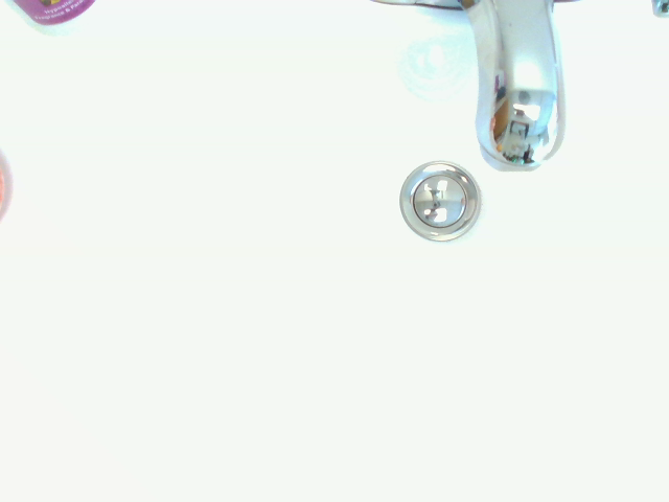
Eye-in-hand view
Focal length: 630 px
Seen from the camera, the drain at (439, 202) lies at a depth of 17.6 in.
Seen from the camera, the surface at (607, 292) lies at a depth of 17.5 in.
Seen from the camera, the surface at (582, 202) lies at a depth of 17.6 in.
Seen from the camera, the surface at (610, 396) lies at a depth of 17.4 in.
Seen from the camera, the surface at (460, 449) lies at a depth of 17.5 in.
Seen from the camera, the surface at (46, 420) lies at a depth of 18.0 in.
